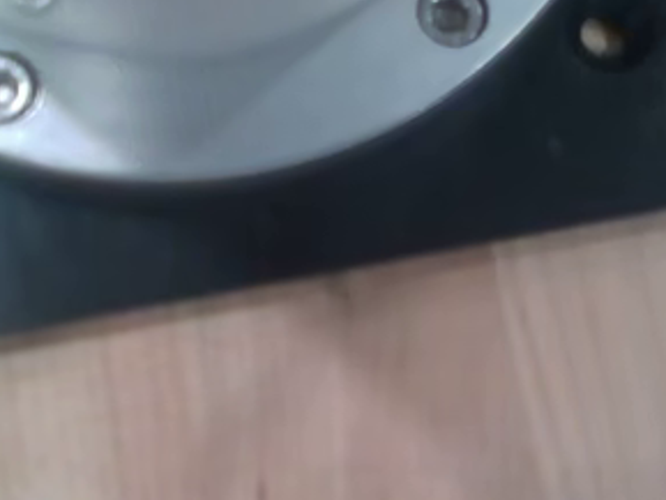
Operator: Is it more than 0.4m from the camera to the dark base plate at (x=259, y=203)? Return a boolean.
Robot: False
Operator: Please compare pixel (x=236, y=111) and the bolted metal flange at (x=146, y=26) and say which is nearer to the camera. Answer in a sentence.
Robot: Pixel (x=236, y=111) and the bolted metal flange at (x=146, y=26) differ in depth, and the closer of them is the bolted metal flange at (x=146, y=26).
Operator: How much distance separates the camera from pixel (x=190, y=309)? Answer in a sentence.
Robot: The distance from the camera to pixel (x=190, y=309) comes out to 0.182m.
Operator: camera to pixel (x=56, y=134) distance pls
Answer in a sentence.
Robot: Pixel (x=56, y=134) lies at roughly 0.160m from the camera.
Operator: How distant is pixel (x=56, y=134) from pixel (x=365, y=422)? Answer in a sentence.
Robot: The real-world distance between pixel (x=365, y=422) and pixel (x=56, y=134) is approximately 0.054m.
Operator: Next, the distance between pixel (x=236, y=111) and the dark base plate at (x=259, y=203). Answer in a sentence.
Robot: The actual distance between pixel (x=236, y=111) and the dark base plate at (x=259, y=203) is close to 0.016m.
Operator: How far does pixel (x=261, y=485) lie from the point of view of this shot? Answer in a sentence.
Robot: The range from the camera to pixel (x=261, y=485) is 0.179m.
